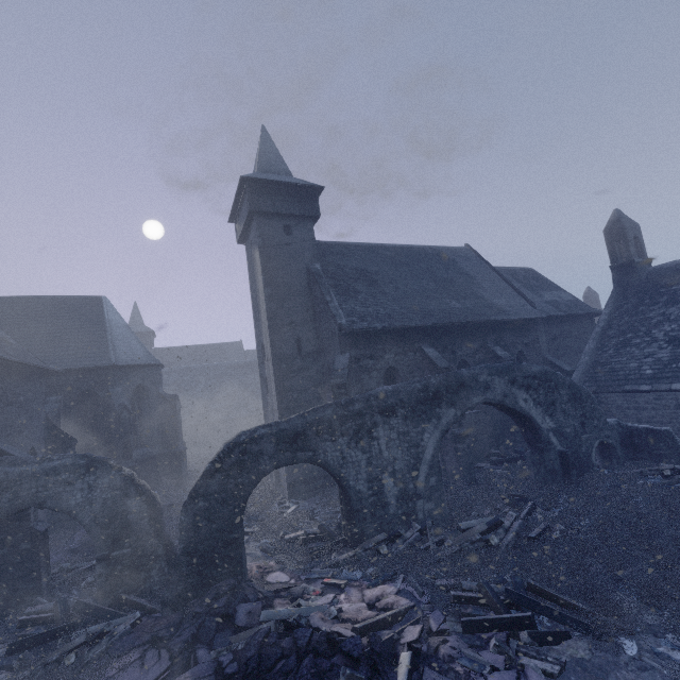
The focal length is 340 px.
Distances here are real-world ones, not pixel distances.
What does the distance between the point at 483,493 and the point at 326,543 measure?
6.42m

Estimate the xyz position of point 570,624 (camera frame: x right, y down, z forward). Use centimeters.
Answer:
(408, 504, 603)

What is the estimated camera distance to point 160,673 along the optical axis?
613 centimetres

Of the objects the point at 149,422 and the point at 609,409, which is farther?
the point at 149,422

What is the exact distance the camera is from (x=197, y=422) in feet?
106

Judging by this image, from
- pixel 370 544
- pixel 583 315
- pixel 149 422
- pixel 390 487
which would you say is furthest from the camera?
pixel 583 315

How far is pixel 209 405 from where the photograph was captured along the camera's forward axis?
34.3 m

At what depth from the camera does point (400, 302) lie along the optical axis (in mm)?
17359

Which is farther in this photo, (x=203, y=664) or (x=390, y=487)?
(x=390, y=487)

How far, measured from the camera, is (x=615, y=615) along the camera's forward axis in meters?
6.27

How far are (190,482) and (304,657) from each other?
17.0m

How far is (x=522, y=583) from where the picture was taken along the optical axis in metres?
6.95

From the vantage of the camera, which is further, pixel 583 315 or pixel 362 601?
pixel 583 315

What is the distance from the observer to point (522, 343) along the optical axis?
63.5 ft

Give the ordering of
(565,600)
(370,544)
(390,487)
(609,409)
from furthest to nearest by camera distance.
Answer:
(609,409) > (390,487) > (370,544) > (565,600)

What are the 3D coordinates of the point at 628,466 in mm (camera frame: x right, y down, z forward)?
(11182, 4922, 13180)

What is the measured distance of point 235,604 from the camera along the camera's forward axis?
287 inches

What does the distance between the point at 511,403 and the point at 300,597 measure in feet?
29.7

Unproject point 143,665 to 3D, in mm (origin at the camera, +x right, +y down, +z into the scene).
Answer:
(-3676, 6106, 6375)

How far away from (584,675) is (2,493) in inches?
487

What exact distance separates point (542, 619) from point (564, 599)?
0.57m

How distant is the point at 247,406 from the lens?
115 feet

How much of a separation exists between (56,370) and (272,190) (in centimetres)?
1283
